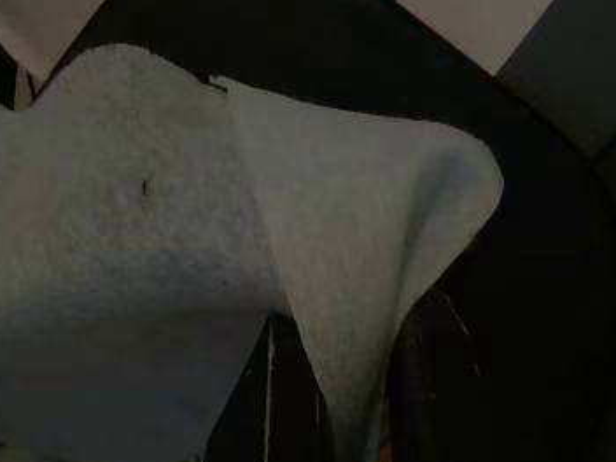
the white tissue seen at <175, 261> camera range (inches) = 3.5
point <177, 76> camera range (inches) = 4.3
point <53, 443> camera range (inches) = 5.5
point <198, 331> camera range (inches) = 4.1
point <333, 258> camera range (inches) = 3.3
